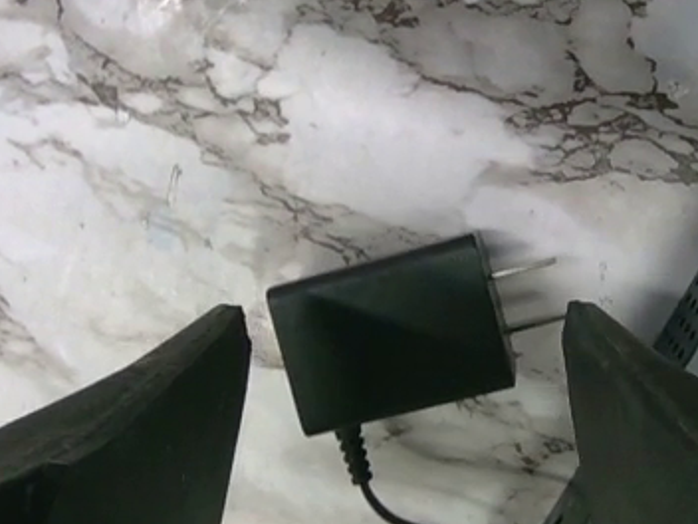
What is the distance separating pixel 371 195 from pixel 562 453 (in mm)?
81

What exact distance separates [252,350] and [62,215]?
60mm

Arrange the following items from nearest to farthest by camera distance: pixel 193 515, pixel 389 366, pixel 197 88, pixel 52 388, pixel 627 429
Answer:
pixel 627 429 < pixel 193 515 < pixel 389 366 < pixel 197 88 < pixel 52 388

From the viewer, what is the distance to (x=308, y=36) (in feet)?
0.615

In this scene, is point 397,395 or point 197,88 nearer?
point 397,395

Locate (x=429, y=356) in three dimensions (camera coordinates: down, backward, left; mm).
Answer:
(20, -169, -18)

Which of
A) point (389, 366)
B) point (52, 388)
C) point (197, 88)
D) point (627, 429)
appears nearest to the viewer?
point (627, 429)

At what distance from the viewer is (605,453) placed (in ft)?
0.340

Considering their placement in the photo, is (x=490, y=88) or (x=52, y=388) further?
(x=52, y=388)

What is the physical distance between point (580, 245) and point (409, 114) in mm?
52

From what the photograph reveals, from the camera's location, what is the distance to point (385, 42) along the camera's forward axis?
0.184 m

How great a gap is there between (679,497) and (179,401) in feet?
0.208

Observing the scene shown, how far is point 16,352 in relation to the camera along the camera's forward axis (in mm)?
219

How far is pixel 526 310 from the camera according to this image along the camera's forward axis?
190mm

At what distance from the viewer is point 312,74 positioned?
18.9 cm

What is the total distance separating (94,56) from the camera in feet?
0.652

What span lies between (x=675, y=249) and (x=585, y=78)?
4.6 cm

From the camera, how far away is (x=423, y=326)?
6.62 inches

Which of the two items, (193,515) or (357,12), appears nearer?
(193,515)

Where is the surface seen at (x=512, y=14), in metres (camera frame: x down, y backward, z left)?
(-0.058, -0.177, -0.038)

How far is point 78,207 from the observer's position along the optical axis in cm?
20.7

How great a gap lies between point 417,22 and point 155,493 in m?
0.125

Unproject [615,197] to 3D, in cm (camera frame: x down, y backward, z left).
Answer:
(-1.5, -18.1, -6.4)
